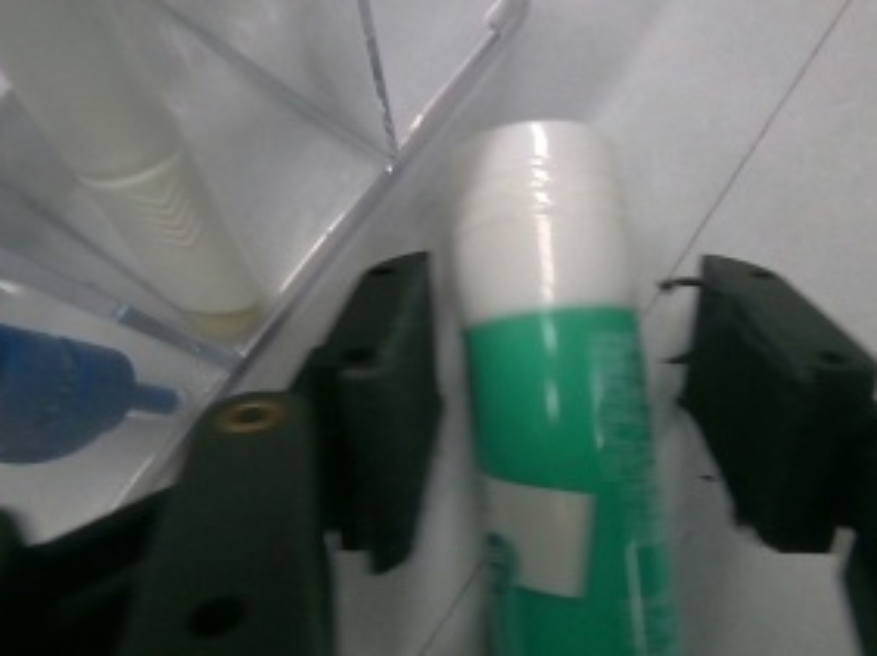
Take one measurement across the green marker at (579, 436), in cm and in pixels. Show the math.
Real size: about 2.3 cm
Endpoints: (475, 448), (651, 428)
Size in the image = sqrt((651 - 475)^2 + (448 - 428)^2) = 177 px
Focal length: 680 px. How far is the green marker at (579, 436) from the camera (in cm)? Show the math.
Depth = focal length * real size / size in the image = 680 * 2.3 / 177 = 8.8 cm
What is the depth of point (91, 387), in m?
0.084
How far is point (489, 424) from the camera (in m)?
0.087
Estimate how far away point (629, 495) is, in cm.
8.3
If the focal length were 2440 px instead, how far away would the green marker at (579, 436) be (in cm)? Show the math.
Depth = focal length * real size / size in the image = 2440 * 2.3 / 177 = 31.7 cm
